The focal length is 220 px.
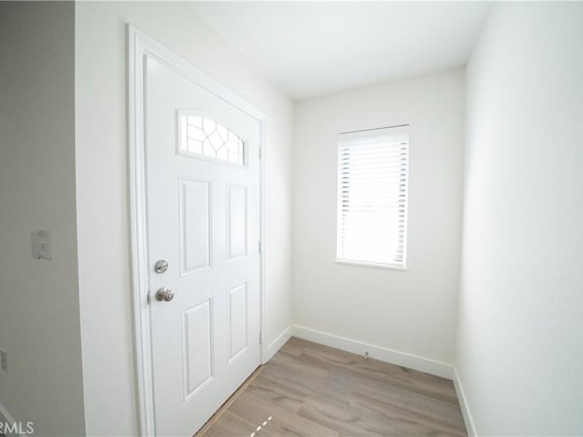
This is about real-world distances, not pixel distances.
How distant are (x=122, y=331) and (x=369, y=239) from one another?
1.90m

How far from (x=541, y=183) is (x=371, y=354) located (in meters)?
1.95

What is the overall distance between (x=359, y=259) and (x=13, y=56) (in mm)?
2599

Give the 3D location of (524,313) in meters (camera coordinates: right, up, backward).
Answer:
(0.88, -0.36, -0.84)

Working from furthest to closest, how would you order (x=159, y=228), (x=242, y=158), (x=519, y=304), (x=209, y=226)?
(x=242, y=158), (x=209, y=226), (x=159, y=228), (x=519, y=304)

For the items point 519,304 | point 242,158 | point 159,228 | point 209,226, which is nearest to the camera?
point 519,304

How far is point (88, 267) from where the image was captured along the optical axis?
911 mm

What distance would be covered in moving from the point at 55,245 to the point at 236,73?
1.47 m

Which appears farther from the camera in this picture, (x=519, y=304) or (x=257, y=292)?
(x=257, y=292)

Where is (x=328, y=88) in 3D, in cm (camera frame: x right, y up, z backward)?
(35, 123, -209)

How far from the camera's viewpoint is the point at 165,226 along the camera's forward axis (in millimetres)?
1184

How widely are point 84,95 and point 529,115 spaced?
1.72 meters

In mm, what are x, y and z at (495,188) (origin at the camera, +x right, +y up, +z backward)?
(1034, 152, -1118)

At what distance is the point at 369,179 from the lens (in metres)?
2.09

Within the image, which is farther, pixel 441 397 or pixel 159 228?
pixel 441 397

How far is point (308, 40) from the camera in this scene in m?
1.50

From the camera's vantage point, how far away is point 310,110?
90.3 inches

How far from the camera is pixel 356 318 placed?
2.17m

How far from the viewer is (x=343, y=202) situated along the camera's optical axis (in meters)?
2.23

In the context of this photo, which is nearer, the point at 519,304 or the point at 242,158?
the point at 519,304

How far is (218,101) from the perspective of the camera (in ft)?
4.87

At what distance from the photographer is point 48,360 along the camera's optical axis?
3.50ft

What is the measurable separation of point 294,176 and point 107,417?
211 cm
